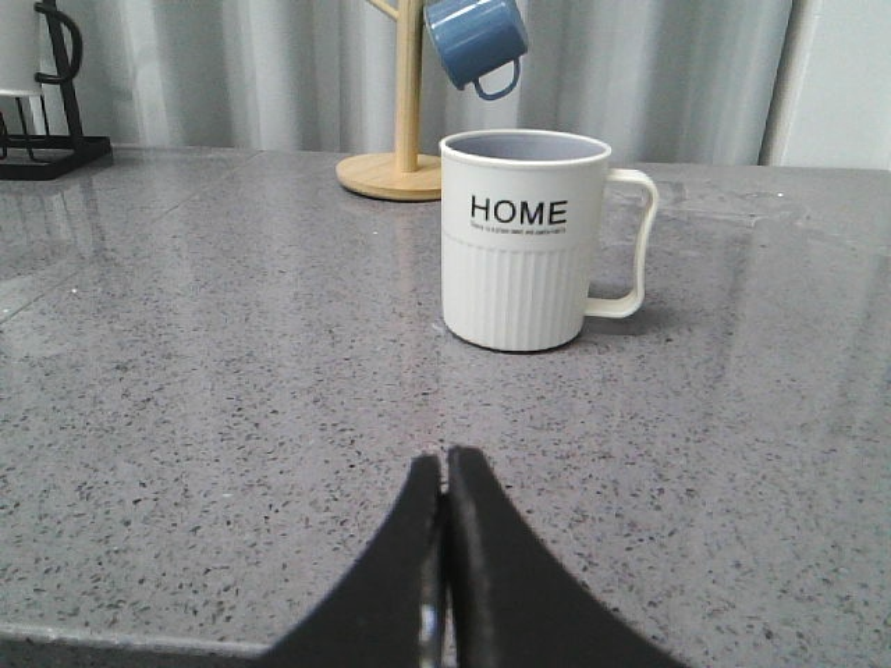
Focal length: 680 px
Straight-line distance, gripper fingertips to the cup?
(a) 20.2 centimeters
(b) 35.0 centimeters
Answer: a
